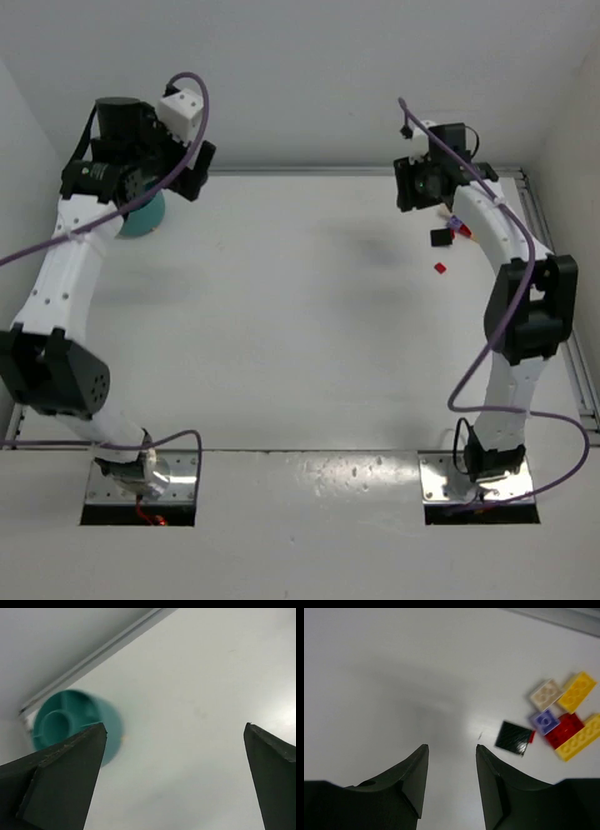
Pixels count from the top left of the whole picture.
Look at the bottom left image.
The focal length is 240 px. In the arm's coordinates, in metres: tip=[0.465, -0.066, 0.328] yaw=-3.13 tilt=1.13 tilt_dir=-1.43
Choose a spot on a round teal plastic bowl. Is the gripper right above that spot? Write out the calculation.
Round teal plastic bowl: at (64, 715)
Going straight down, the gripper lands at: (226, 750)
Gap right in the picture ~ -0.278 m
Gap up in the picture ~ 0.060 m
Picture right, in the arm's axes = (cos(yaw), sin(yaw)) = (cos(-3.13), sin(-3.13)) = (-1.000, -0.012)
Picture up, in the arm's axes = (-sin(yaw), cos(yaw)) = (0.012, -1.000)
Move = gap right * picture right + gap up * picture up = -0.278 * (-1.000, -0.012) + 0.060 * (0.012, -1.000) = (0.279, -0.057) m
Target = tip + move = (0.465, -0.066) + (0.279, -0.057) = (0.744, -0.123) m
Length of the move = sqrt(0.279**2 + (-0.057)**2) = 0.285 m
Lined up (within 0.02 m)? 0.285 >= 0.02, so no
